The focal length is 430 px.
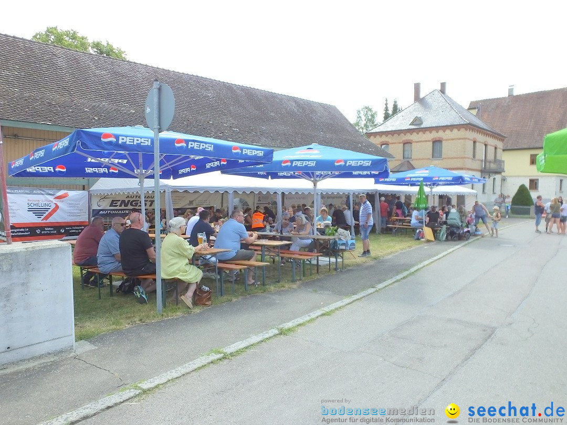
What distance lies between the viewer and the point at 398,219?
19750 millimetres

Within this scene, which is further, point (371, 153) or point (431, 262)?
point (371, 153)

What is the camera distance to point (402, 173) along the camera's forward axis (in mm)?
17719

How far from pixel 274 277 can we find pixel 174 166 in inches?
137

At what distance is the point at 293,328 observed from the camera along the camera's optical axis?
562 centimetres

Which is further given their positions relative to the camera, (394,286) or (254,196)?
(254,196)

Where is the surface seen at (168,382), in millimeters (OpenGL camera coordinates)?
(-1084, -1606, -4047)

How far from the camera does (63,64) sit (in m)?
17.8

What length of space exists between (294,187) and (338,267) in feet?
17.5

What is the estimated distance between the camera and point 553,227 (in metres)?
21.9

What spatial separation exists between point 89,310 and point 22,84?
12449 millimetres

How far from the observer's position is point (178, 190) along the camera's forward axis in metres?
11.7

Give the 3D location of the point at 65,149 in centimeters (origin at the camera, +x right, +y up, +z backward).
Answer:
(-309, 89, -607)

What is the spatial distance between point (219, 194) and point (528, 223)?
1921 centimetres

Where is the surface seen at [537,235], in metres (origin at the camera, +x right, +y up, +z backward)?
(10.79, -0.99, -18.16)

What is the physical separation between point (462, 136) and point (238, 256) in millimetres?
30953

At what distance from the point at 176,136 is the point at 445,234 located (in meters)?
12.5

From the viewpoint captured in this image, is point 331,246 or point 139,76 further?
point 139,76

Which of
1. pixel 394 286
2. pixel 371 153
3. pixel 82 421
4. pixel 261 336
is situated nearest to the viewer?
pixel 82 421

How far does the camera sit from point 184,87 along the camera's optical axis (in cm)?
2244

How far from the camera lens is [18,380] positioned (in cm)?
404

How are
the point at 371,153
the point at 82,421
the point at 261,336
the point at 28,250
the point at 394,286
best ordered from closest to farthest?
1. the point at 82,421
2. the point at 28,250
3. the point at 261,336
4. the point at 394,286
5. the point at 371,153

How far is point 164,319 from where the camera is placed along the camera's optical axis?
588cm
